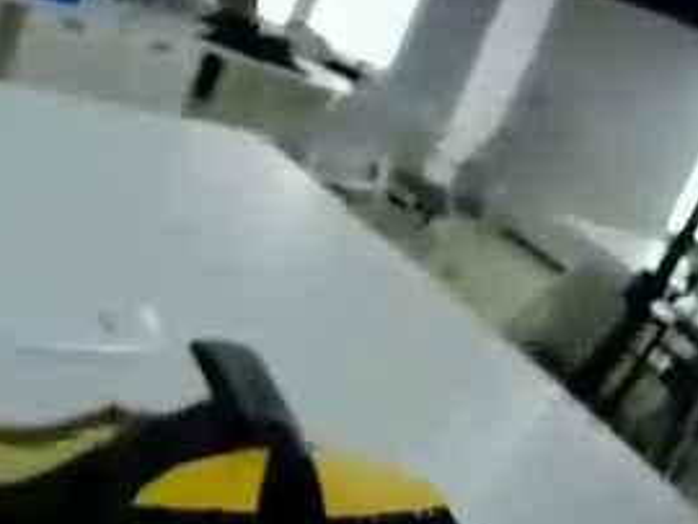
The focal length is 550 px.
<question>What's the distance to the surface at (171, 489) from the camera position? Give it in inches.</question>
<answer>3.6 inches, roughly.</answer>
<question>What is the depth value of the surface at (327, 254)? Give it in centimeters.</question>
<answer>Around 66.8 centimeters.</answer>
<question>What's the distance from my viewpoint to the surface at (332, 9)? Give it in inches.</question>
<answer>Depth: 209.0 inches.</answer>
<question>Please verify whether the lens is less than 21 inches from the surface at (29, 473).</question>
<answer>yes</answer>
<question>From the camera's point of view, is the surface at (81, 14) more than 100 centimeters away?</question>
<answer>yes</answer>
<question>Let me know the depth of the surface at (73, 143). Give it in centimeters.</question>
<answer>Estimated at 62.2 centimeters.</answer>
